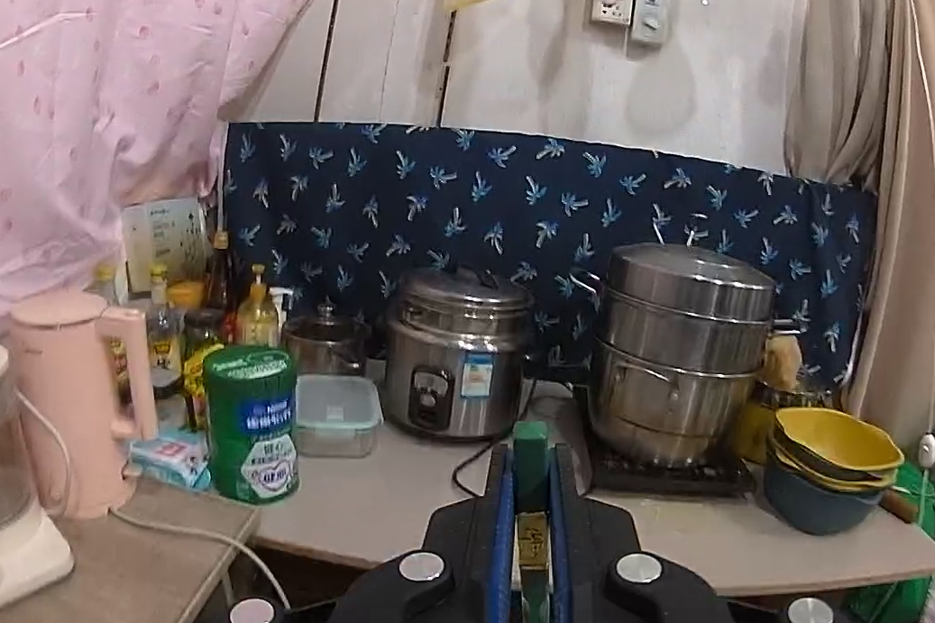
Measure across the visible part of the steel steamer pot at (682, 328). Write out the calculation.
True span ≈ 26.8 cm
Edge pixels: (593, 349), (761, 362)
Span in the image = sqrt((761 - 593)^2 + (362 - 349)^2) = 169 px
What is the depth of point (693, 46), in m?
1.130
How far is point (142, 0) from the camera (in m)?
0.647
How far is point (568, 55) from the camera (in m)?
1.128
